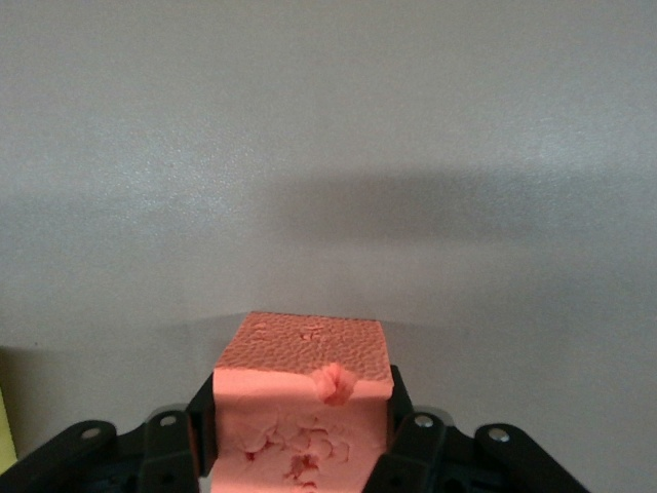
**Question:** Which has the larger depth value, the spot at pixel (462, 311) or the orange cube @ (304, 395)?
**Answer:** spot at pixel (462, 311)

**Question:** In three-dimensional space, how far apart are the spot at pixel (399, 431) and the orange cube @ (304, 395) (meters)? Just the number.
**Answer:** 0.035

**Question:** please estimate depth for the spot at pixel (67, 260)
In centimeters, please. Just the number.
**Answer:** 17.6

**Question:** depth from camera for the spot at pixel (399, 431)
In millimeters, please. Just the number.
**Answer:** 110

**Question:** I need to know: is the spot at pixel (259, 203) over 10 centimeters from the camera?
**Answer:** Yes

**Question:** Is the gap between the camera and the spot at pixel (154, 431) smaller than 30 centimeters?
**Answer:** Yes

